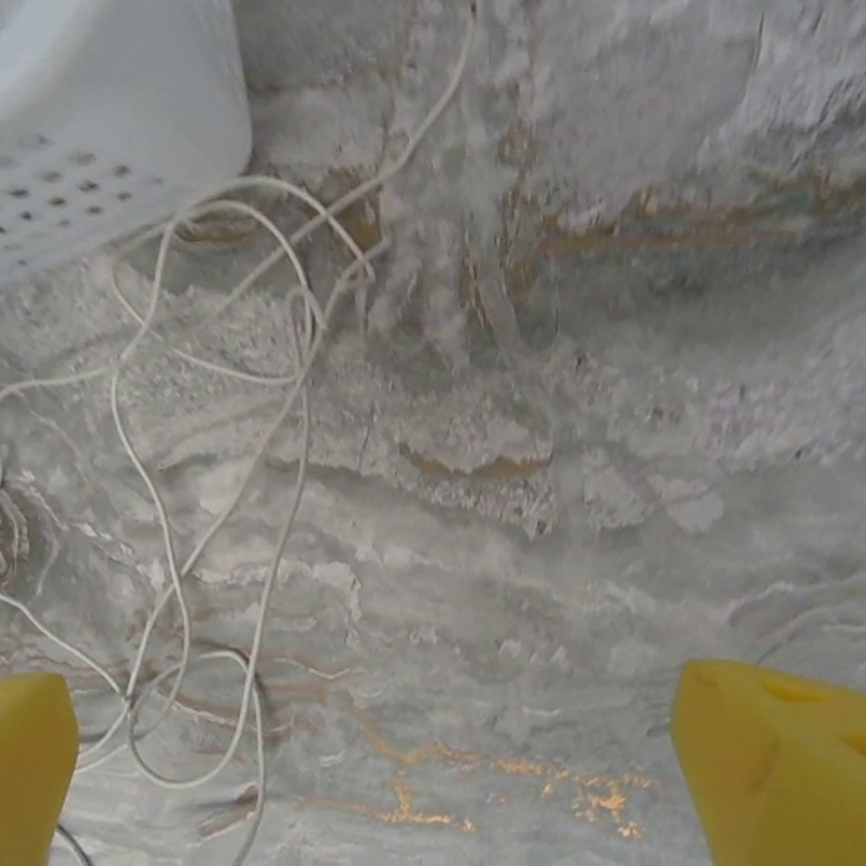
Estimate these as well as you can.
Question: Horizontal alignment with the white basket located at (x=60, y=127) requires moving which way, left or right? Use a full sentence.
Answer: Relative to my fingers, the white basket located at (x=60, y=127) is on my left.

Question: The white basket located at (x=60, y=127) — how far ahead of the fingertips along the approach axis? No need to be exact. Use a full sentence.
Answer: The forward offset of the white basket located at (x=60, y=127) from the gripper's fingertips along the tool axis is 9 centimetres.

